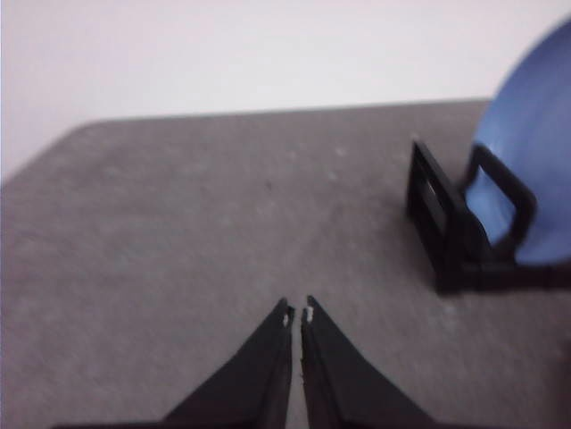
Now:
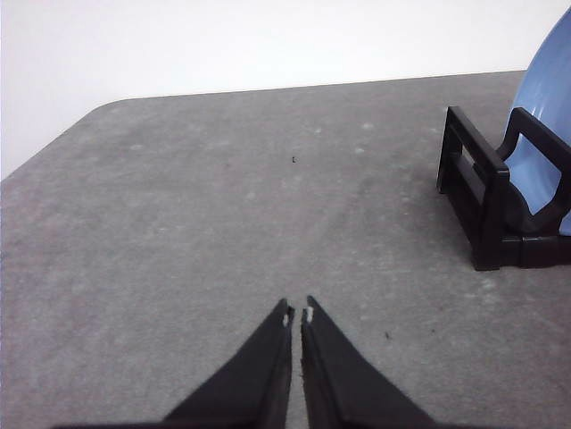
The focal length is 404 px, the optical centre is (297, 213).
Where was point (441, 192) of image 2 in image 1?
[407, 220]
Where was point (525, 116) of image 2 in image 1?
[484, 152]
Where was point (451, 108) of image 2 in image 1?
[415, 143]
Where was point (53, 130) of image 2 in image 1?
[28, 151]
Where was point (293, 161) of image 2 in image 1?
[269, 186]
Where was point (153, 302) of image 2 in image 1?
[125, 332]
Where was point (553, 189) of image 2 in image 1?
[510, 219]
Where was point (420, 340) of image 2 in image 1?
[385, 367]
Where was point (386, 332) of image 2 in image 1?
hidden
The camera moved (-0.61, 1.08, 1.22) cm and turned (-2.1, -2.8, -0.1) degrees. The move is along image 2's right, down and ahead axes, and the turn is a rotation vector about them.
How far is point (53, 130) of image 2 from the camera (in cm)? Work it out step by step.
Match in image 1: (28, 151)
Lens distortion: small
With the camera's turn undone = (28, 151) rotated by (2.1, 2.8, 0.1) degrees = (54, 137)
Disparity in y = 137 − 130 = 7 px, too small to triangulate
Depth ≈ 75.7 cm
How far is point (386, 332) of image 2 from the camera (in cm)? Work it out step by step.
Match in image 1: hidden, so can't triangulate
Depth ≈ 25.3 cm
